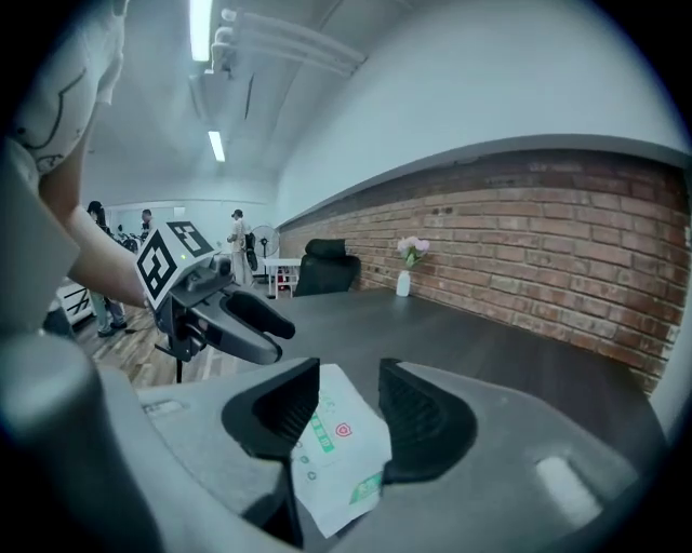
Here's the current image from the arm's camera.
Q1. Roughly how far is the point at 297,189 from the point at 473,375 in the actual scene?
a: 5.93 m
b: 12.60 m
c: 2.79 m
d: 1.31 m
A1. c

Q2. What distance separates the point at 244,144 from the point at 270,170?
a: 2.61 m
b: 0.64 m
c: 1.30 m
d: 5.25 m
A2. c

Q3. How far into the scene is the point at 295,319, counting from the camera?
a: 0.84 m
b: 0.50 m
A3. b

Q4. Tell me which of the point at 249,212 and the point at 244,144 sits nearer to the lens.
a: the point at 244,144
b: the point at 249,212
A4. a

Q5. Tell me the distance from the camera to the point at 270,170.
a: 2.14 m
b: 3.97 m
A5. b

